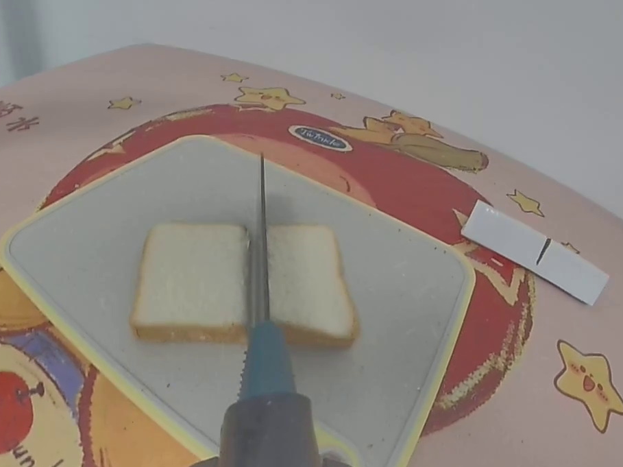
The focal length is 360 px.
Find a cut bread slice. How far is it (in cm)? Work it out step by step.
Position in the image: (313, 307)
Edge pixels: (269, 288), (346, 284)
Size in pixels = sqrt((346 - 269)^2 + (288 - 284)^2) = 77 px
Actual size: about 4.0 cm
Distance = focal length * actual size / size in pixels = 360 * 4.0 / 77 = 18.7 cm
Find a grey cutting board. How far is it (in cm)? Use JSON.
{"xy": [76, 256], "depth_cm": 19.2}
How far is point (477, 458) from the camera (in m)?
0.139
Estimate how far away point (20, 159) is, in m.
0.265
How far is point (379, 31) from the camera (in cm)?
37.4
